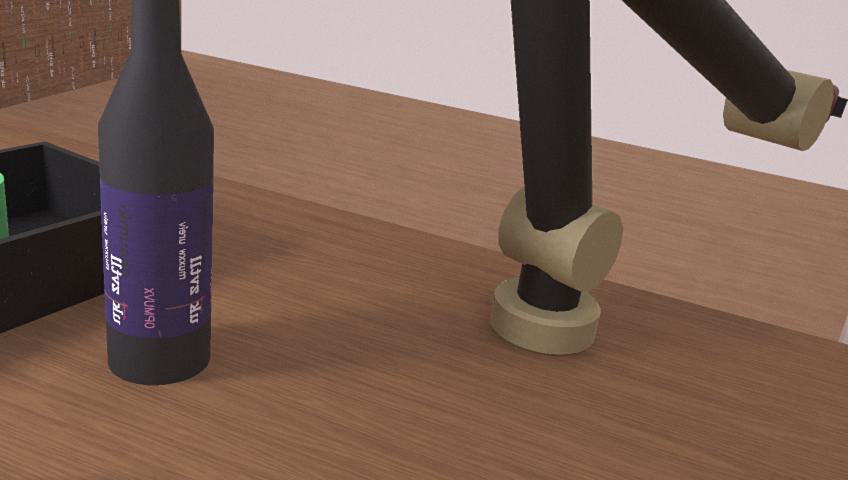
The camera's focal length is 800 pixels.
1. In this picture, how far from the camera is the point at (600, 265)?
The point at (600, 265) is at a depth of 68.6 cm.
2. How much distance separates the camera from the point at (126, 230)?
The camera is separated from the point at (126, 230) by 53.9 cm.
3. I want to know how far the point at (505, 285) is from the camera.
The z-distance from the camera to the point at (505, 285) is 73.4 cm.
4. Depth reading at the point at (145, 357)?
By my estimate, the point at (145, 357) is 57.6 cm from the camera.
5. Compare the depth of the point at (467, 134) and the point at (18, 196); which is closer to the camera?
Of the two, the point at (467, 134) and the point at (18, 196), the one nearest the camera is the point at (18, 196).
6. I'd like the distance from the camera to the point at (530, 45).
The point at (530, 45) sits 57.0 cm from the camera.
